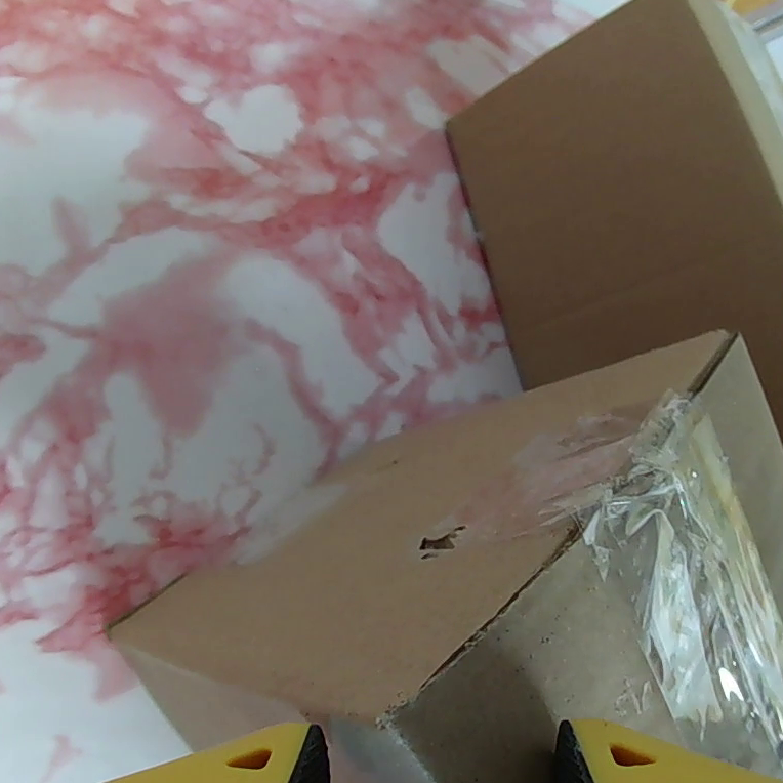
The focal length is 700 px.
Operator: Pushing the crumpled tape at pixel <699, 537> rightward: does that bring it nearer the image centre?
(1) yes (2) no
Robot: (2) no
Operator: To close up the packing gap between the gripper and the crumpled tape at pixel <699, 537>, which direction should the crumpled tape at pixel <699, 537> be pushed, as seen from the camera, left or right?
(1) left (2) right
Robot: (1) left
